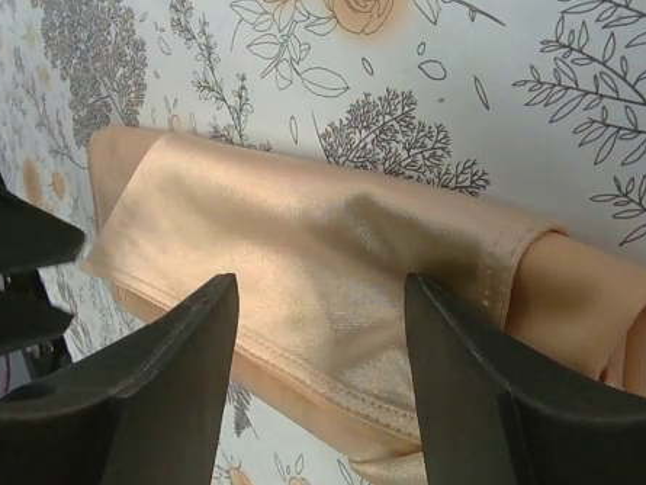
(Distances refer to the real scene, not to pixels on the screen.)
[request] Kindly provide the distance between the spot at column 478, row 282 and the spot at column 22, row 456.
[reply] about 103 mm
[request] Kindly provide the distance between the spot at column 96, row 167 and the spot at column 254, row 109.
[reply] about 114 mm
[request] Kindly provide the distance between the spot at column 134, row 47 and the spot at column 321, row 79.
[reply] about 124 mm
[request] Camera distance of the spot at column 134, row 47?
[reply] about 252 mm
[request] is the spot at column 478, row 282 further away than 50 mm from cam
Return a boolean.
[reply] true
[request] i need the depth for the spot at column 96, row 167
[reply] about 272 mm
